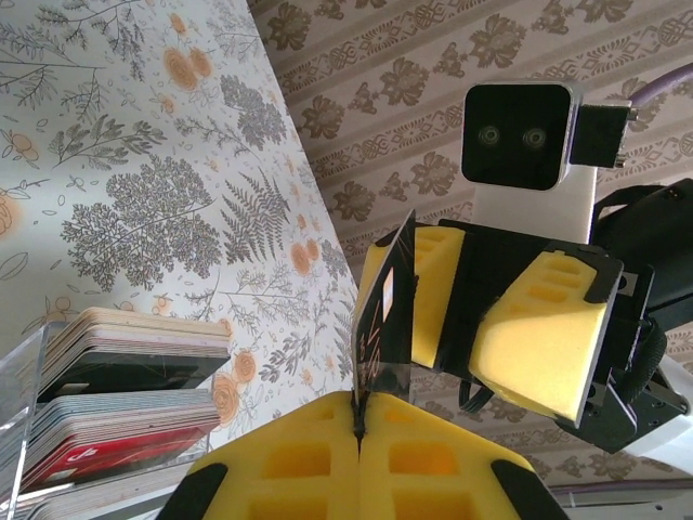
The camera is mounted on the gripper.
distance camera to the counter at (130, 195) - 30.8 cm.
closer to viewer the rack at (24, 363) vs pixel (607, 242) - The rack at (24, 363).
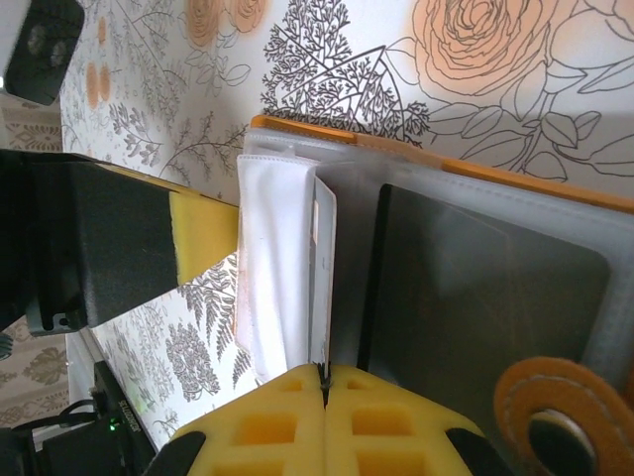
distance camera to pixel (294, 38) - 14.1 cm.
closer to viewer pixel (445, 211) vs the snap at (555, 416) - The snap at (555, 416).
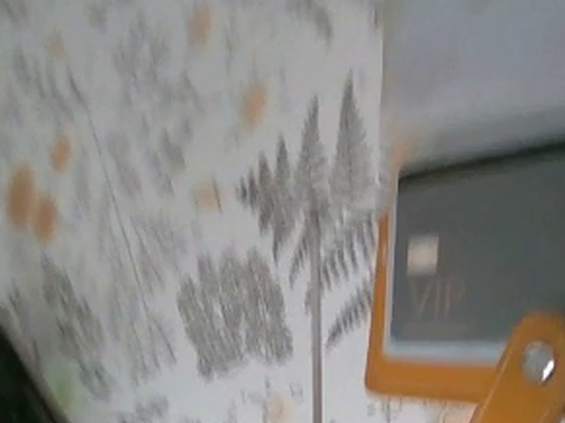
distance camera to the dark card at (558, 229) - 19.0 cm.
closer to viewer pixel (61, 14) vs pixel (309, 175) - Pixel (309, 175).
